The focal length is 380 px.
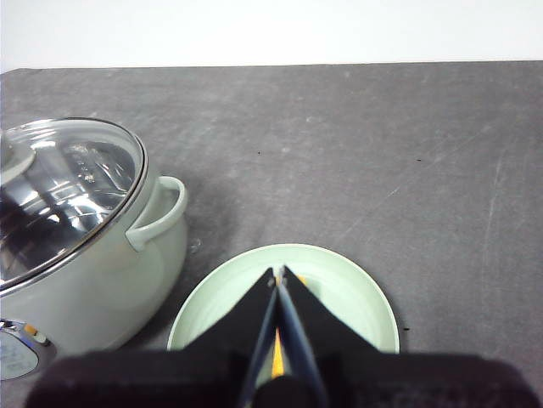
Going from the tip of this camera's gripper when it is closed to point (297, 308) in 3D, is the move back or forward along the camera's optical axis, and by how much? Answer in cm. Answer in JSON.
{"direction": "back", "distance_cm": 3.7}

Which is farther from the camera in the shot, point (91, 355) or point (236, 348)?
point (236, 348)

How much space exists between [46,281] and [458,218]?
403 mm

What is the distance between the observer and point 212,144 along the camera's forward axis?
0.62 metres

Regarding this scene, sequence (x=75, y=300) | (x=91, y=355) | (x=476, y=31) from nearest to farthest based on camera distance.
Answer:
(x=91, y=355), (x=75, y=300), (x=476, y=31)

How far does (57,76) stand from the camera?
948 mm

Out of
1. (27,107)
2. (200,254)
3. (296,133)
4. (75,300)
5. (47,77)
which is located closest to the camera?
(75,300)

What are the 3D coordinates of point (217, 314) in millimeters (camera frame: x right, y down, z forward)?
(-61, 112, 385)

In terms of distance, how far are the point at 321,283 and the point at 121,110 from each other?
0.57 meters

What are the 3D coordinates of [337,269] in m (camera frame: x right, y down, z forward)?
(0.060, 0.067, 0.388)

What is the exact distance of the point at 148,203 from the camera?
1.127 feet

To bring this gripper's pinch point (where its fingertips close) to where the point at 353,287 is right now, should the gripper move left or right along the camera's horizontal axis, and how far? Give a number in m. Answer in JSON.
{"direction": "right", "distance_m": 0.073}

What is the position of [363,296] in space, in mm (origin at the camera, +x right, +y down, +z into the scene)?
(81, 89, 365)

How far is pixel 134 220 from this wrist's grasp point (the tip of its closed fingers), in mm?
230

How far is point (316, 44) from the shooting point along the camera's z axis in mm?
744

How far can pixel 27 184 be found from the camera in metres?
0.43

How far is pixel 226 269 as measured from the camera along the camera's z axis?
402mm

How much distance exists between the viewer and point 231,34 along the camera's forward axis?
78.0 cm

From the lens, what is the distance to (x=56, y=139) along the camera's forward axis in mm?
428

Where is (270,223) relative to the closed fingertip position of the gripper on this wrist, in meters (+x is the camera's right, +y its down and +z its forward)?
(-0.010, -0.001, 0.340)

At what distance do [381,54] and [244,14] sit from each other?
0.27 meters

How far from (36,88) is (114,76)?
19.2 cm

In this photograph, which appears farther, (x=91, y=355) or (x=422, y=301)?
(x=422, y=301)

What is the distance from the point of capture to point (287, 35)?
748 mm

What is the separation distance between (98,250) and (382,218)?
30.3 cm

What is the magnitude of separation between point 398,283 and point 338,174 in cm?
18.4

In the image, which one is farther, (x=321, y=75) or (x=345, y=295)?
(x=321, y=75)
